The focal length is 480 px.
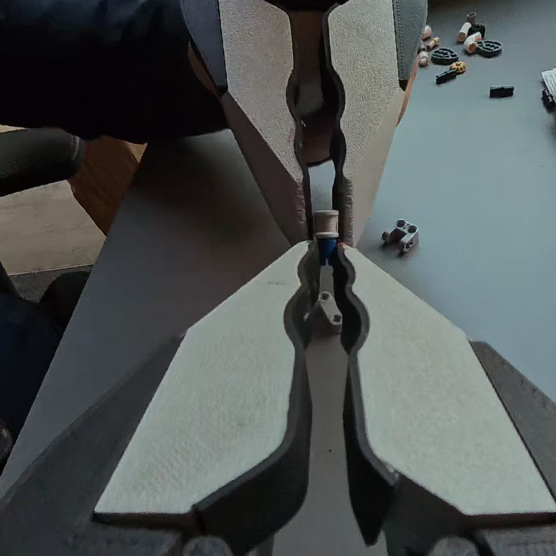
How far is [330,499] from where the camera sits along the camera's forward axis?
0.610 ft

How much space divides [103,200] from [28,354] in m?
0.86

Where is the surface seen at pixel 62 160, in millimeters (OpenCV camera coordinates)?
(-189, -103, 454)

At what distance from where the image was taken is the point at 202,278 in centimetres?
28.9

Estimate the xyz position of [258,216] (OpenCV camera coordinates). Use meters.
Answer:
(-0.011, -0.038, 0.311)

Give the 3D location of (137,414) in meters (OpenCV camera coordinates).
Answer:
(-0.023, 0.023, 0.081)

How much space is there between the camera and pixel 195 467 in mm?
71

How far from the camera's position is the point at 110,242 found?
33.6cm

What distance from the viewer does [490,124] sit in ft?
1.02

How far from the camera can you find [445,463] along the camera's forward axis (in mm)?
68

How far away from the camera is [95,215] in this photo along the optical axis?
118.1cm

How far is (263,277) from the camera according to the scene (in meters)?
0.12

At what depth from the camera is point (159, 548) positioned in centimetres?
6.1
